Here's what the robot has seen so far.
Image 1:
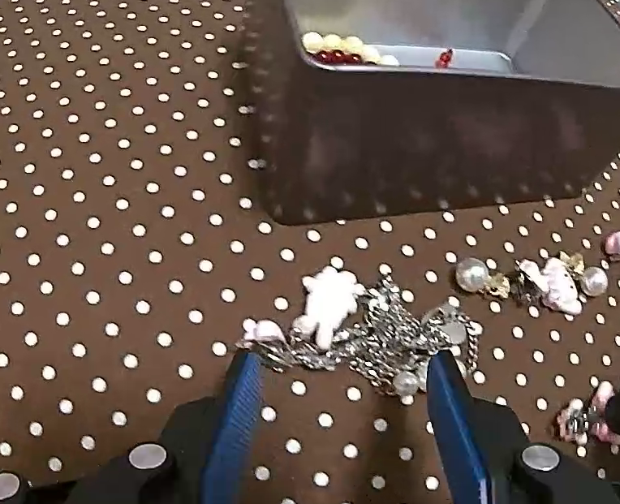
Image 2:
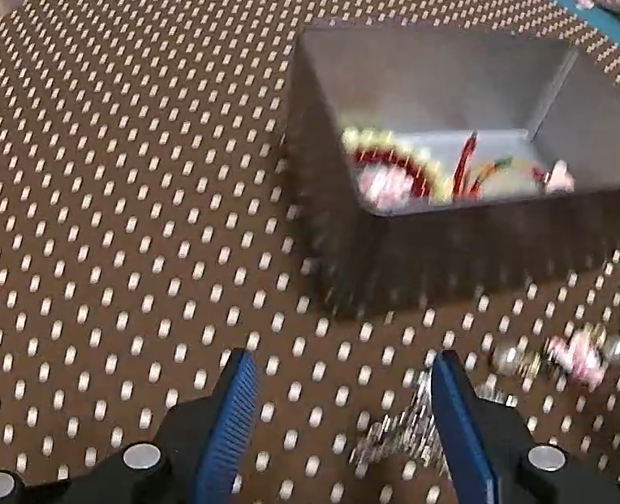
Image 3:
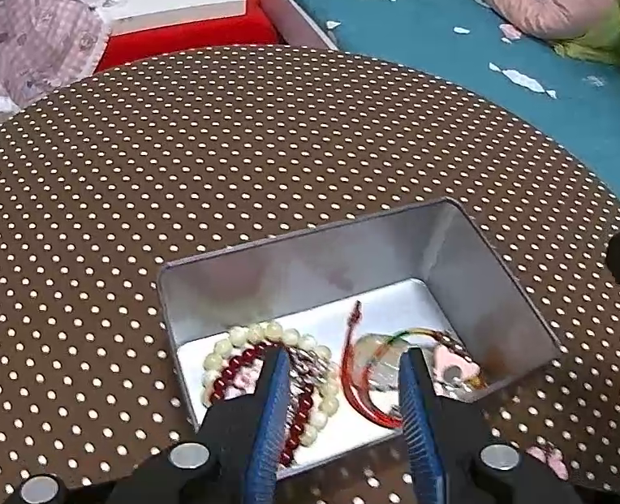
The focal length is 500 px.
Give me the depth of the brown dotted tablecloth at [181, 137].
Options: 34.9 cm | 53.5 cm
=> 34.9 cm
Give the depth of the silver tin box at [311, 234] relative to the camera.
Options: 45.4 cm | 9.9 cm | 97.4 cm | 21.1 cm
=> 21.1 cm
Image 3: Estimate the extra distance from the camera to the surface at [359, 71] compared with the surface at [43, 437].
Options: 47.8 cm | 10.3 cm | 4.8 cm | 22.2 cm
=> 22.2 cm
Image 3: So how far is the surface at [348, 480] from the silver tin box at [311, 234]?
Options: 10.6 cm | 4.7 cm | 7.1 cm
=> 10.6 cm
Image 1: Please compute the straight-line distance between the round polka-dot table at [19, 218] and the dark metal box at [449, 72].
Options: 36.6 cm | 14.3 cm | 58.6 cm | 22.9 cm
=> 14.3 cm
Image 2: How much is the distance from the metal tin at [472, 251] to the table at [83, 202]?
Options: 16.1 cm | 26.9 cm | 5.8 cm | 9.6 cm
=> 16.1 cm
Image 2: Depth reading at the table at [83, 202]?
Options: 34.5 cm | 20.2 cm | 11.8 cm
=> 20.2 cm
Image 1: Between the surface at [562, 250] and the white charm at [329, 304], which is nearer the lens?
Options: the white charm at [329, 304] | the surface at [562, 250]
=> the white charm at [329, 304]
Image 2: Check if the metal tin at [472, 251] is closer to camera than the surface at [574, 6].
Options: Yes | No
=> Yes
